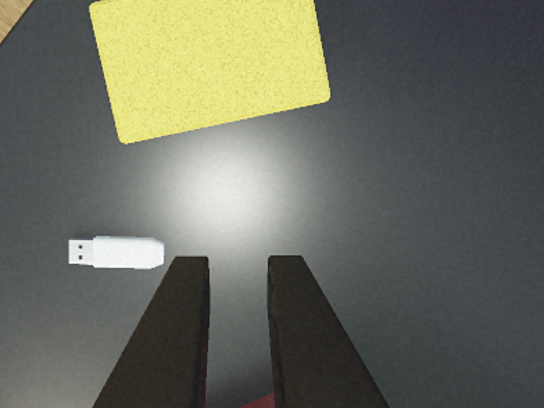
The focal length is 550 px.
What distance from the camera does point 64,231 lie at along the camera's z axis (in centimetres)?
26.4

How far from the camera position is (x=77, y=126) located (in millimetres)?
257

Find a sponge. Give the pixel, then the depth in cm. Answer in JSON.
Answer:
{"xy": [211, 50], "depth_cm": 22.9}

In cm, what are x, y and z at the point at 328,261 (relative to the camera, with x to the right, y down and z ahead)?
(2.7, 2.8, 28.0)

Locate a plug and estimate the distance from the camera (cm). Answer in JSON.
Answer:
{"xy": [117, 251], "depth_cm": 26.0}

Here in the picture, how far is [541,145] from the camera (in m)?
0.281

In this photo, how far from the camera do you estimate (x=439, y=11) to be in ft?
0.871

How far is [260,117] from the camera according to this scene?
0.265 metres

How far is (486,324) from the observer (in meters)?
0.293

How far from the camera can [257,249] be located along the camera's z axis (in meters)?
0.275

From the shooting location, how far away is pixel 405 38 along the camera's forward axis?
0.266 m
